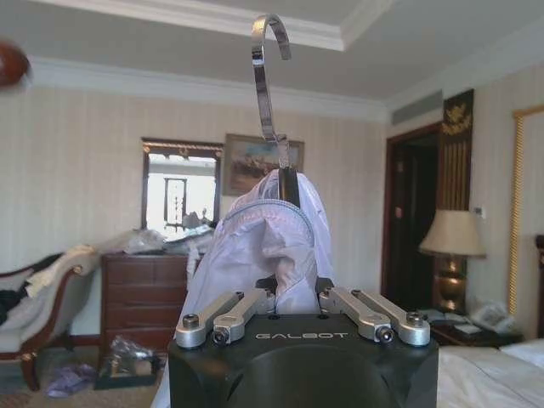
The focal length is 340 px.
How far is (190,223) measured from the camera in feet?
10.457

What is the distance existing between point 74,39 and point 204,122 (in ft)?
3.978

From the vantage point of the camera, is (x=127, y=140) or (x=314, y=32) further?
(x=127, y=140)

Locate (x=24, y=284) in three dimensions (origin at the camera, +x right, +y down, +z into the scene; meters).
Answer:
(-2.075, 0.635, 2.758)

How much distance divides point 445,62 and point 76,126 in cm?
321.1

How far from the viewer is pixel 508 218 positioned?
2.257 meters

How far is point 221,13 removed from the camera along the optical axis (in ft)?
7.516

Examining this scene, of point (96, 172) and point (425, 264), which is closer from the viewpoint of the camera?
point (96, 172)

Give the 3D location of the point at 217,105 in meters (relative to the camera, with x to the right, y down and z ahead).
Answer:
(-0.559, -1.012, 3.309)

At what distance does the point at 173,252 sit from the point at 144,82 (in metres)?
1.630

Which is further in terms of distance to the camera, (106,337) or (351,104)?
(351,104)

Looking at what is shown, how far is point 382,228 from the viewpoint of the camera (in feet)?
12.214

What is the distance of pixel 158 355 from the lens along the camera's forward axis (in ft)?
8.812

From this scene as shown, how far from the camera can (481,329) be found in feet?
6.671

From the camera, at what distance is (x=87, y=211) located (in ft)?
9.946

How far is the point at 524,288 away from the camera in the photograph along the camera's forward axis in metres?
2.130

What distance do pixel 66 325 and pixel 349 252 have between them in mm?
2702
